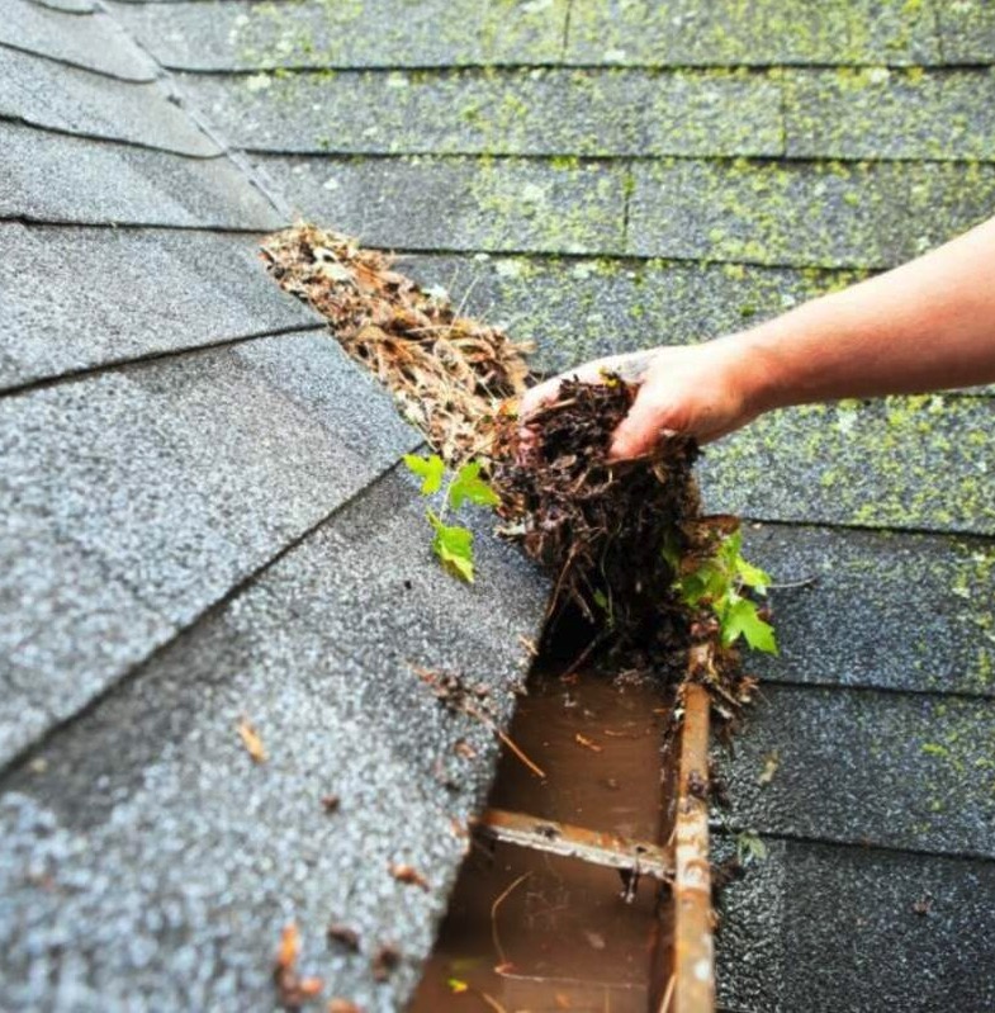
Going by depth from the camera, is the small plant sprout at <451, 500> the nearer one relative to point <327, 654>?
No.
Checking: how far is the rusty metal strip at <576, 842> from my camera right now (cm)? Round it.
85 centimetres.
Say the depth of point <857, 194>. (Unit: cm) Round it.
132 centimetres.
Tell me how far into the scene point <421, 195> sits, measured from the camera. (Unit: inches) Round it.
55 inches.
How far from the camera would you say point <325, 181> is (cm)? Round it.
144 centimetres.
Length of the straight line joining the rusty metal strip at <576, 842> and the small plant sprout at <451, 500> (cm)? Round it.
27 centimetres.
